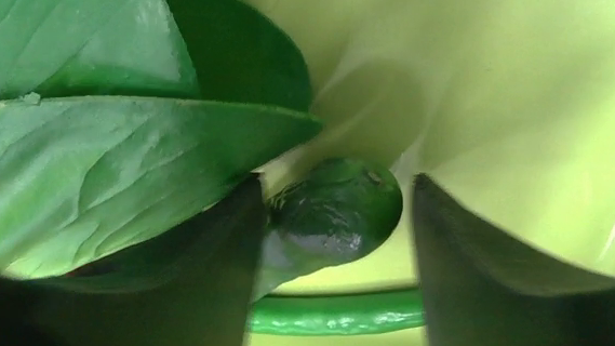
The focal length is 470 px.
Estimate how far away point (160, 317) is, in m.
0.063
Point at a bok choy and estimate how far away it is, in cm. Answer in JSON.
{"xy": [47, 75], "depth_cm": 9.3}
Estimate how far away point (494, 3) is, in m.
0.119
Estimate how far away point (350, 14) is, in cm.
12.9
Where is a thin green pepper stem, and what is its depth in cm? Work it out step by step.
Position in the image: (337, 314)
Endpoints: (334, 294), (337, 334)
Size in pixels = √((337 - 334)² + (334 - 294)²) = 40 px
True size ≈ 1.6 cm
Depth = focal length · true size / size in pixels = 470 · 1.6 / 40 = 18.8 cm
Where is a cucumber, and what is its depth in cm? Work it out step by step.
Position in the image: (347, 204)
Endpoints: (301, 179), (336, 265)
Size in pixels = √((336 - 301)² + (265 - 179)²) = 93 px
True size ≈ 2.7 cm
Depth = focal length · true size / size in pixels = 470 · 2.7 / 93 = 13.6 cm
